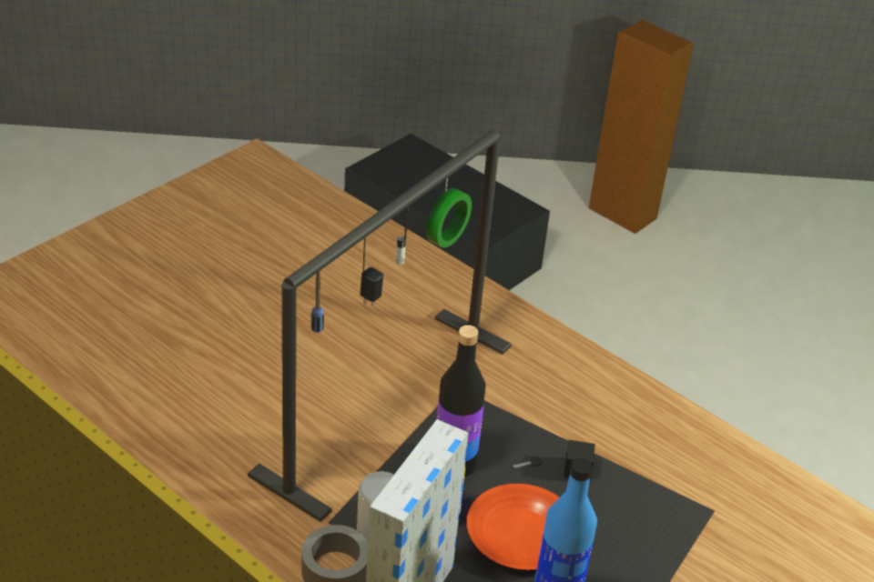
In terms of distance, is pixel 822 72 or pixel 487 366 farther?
pixel 822 72

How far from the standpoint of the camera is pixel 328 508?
7.374ft

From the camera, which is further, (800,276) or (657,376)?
(800,276)

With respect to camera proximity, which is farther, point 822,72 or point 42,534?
point 822,72

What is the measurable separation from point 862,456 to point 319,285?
2.24 m

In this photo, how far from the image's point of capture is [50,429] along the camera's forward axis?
1897 mm

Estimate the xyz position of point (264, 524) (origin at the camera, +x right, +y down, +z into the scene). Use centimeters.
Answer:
(-28.2, 38.2, 222.8)

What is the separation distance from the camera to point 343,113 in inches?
185.88

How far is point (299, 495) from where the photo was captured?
226.7cm

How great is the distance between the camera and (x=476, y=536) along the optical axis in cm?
221.2

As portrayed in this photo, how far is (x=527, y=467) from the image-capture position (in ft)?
7.75

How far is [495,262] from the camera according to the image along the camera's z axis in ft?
13.39

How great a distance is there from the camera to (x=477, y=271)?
2523mm

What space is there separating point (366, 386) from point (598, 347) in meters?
0.46

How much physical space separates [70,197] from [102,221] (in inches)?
67.66

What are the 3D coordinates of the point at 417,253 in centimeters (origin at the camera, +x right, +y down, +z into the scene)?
(-4.0, -7.8, 281.8)

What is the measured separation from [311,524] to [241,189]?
0.96m

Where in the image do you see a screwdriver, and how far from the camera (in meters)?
[318, 310], 2.092 meters
